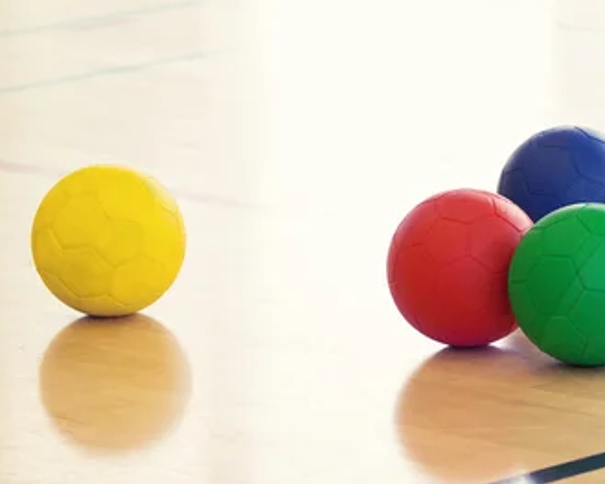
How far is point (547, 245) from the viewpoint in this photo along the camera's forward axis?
7.99 metres

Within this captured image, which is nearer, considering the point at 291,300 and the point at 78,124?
the point at 291,300

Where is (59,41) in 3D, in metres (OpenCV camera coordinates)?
(-0.87, -0.72, 14.16)

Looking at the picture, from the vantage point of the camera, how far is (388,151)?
11.4 metres

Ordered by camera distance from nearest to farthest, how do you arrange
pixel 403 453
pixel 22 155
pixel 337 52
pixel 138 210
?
pixel 403 453 → pixel 138 210 → pixel 22 155 → pixel 337 52

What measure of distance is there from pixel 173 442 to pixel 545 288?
3.28 feet

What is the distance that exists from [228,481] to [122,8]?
8.37m

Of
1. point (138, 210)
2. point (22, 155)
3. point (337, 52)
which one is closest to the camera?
point (138, 210)

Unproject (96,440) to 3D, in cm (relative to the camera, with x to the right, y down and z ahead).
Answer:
(-38, 37, 730)

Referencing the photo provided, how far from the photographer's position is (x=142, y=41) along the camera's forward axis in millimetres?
14167

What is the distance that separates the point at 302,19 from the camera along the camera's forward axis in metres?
14.9

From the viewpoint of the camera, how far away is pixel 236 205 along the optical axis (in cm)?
1027

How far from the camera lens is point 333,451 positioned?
23.7ft

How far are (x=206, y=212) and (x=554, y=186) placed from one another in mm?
1358

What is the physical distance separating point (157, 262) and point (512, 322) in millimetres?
836

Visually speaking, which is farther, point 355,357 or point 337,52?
point 337,52

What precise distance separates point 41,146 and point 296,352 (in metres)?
3.22

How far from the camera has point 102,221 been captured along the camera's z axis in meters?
8.59

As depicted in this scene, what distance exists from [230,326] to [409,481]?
5.51 ft

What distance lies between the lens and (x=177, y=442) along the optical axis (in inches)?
287

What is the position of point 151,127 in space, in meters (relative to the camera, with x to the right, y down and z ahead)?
(-0.45, -0.34, 11.84)

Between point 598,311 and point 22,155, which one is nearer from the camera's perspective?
point 598,311

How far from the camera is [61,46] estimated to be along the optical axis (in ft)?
45.9
